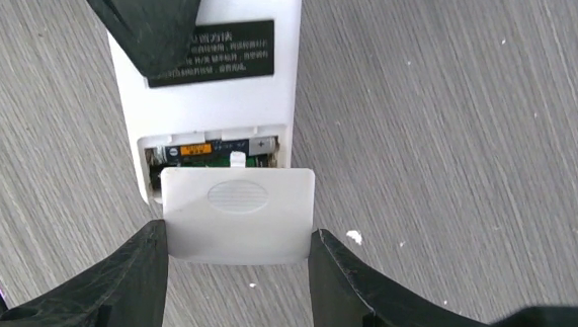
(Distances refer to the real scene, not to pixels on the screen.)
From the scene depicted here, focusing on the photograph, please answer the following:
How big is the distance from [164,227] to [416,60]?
0.168 meters

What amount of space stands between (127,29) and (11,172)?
15.5 cm

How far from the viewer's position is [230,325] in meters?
0.240

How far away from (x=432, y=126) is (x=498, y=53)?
0.052 m

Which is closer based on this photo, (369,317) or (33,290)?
(369,317)

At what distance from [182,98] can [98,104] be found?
113 millimetres

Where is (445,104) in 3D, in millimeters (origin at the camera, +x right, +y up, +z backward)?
(84, 31, -247)

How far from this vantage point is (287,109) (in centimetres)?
14.0

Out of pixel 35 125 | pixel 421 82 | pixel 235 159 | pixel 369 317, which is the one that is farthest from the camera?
pixel 421 82

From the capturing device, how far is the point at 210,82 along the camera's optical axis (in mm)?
127

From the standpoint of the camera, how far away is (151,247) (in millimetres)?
115

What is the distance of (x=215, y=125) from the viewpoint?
5.37 inches

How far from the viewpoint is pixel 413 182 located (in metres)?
0.248

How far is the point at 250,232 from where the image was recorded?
5.58 inches

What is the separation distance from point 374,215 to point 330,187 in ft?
0.096

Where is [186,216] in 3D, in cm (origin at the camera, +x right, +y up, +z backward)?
(-3.3, -1.7, -13.9)

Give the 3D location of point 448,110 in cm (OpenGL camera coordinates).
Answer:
(8.6, 2.8, -24.8)

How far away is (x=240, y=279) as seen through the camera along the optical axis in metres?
0.238

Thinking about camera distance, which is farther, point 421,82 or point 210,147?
point 421,82

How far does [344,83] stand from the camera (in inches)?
9.36

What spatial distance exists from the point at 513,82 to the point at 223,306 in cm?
20.1

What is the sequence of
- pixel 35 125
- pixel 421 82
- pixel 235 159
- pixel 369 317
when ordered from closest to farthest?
pixel 369 317 → pixel 235 159 → pixel 35 125 → pixel 421 82

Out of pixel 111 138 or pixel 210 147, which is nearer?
pixel 210 147
